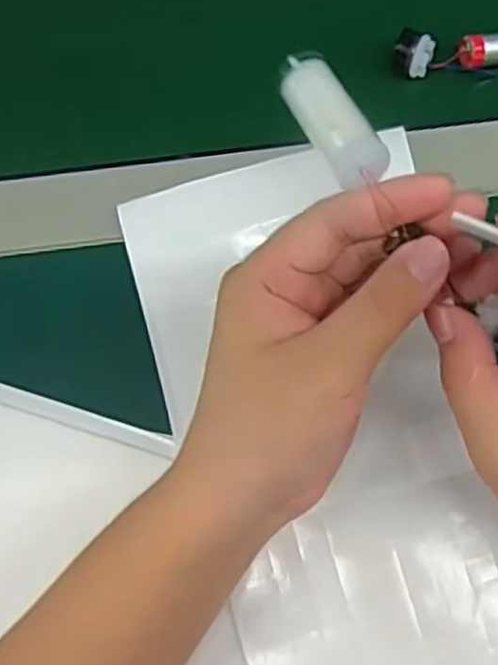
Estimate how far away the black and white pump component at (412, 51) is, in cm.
39.2
